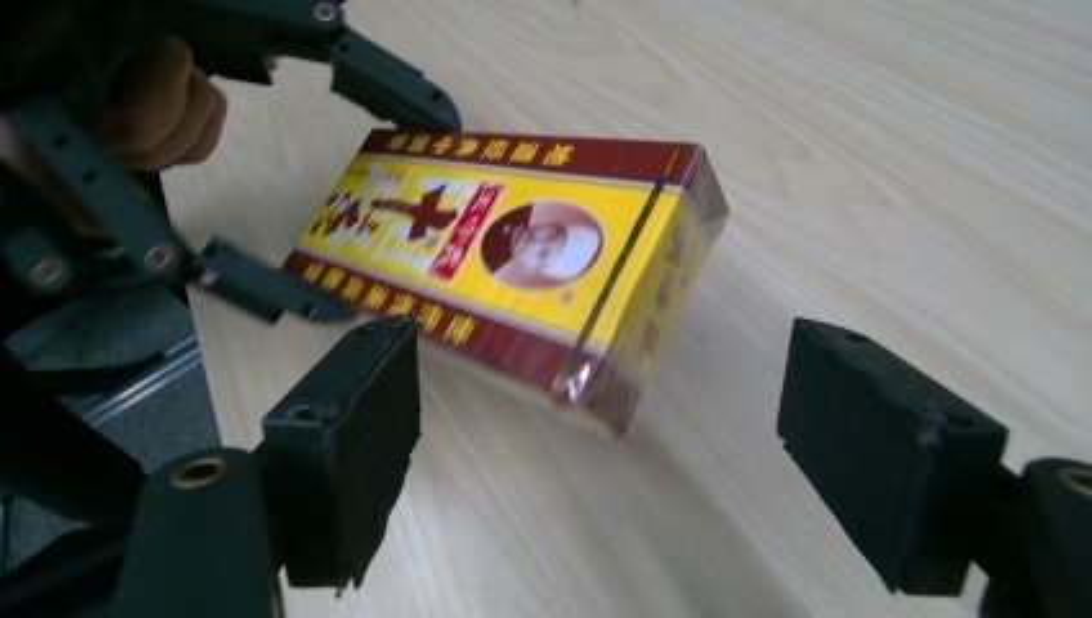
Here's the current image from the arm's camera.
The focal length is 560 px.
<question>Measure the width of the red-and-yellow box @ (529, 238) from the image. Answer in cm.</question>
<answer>Around 5.6 cm</answer>
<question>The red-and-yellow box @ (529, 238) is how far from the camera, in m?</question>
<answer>Around 0.124 m</answer>
